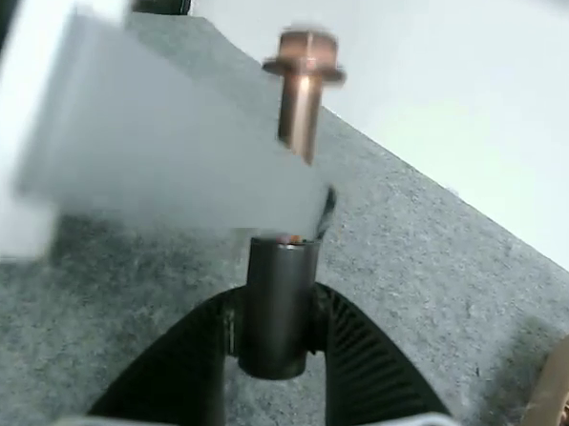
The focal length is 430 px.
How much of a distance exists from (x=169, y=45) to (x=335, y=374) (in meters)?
0.57

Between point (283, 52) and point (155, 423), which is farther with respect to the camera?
point (283, 52)

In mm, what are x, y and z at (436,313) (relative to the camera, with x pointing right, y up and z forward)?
(112, -74, 312)

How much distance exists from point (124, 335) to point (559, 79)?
16.14 inches

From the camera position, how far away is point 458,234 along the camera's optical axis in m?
0.41

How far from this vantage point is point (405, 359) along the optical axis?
9.3cm

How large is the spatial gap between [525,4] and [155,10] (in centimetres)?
55.3

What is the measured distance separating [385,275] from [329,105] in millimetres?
300

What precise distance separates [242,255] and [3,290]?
0.14 metres

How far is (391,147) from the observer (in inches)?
20.25

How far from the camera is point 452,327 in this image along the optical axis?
30.5cm

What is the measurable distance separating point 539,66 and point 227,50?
16.01 inches

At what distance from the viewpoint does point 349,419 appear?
0.08 metres

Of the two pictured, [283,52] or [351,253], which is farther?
[351,253]

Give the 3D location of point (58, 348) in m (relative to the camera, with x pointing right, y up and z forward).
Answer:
(-0.109, -0.065, 0.213)

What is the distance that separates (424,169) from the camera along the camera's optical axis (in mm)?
493

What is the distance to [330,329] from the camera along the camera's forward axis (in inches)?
4.24

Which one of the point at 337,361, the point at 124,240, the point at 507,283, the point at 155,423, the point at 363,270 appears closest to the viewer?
the point at 155,423

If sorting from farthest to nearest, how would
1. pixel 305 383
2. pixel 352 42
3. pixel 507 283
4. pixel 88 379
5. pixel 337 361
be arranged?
pixel 352 42 > pixel 507 283 > pixel 305 383 > pixel 88 379 > pixel 337 361

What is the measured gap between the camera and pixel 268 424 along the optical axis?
0.696 feet

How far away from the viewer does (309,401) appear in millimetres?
227

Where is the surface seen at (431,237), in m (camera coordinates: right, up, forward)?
(0.135, -0.023, 0.391)

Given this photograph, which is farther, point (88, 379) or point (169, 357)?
point (88, 379)
